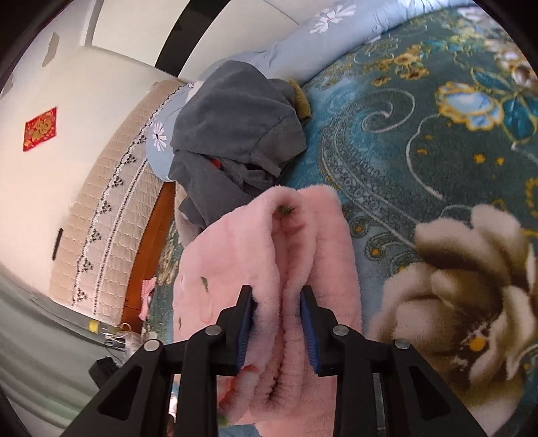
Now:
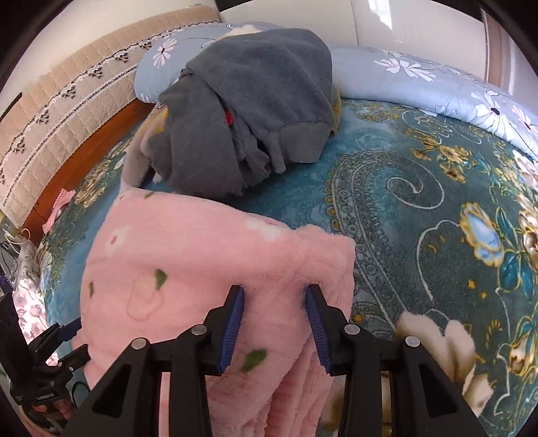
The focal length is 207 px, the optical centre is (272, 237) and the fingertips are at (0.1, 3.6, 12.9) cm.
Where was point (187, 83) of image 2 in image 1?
[177, 158]
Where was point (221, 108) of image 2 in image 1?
[207, 161]
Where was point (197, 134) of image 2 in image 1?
[204, 186]
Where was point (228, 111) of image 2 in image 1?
[213, 159]
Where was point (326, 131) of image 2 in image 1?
[294, 122]
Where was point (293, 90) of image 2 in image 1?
[247, 113]
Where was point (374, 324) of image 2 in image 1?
[392, 251]
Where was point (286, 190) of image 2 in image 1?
[294, 184]
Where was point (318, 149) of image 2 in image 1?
[300, 138]
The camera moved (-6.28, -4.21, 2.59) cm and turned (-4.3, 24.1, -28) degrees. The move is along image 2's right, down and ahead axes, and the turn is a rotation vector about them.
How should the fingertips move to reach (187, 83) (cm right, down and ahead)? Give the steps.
Match in image 1: (177, 158)
Lens distortion: too large to triangulate
Estimated depth ~ 16.4 cm
Right of the camera ~ -9.3 cm
Down from the camera ~ -16.7 cm
From the fingertips = (right, down, depth) - fingertips = (-9.3, -16.7, 16.4) - (0.1, 3.6, 12.9) = (-9.4, -20.3, 3.5) cm
Between the fingers? no
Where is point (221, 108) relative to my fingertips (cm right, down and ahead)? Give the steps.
Match in image 1: (207, 161)
Lens distortion: too large to triangulate
Estimated depth ~ 16.5 cm
Right of the camera ~ -4.9 cm
Down from the camera ~ -12.2 cm
From the fingertips = (right, down, depth) - fingertips = (-4.9, -12.2, 16.5) - (0.1, 3.6, 12.9) = (-5.0, -15.8, 3.6) cm
Between the fingers? no
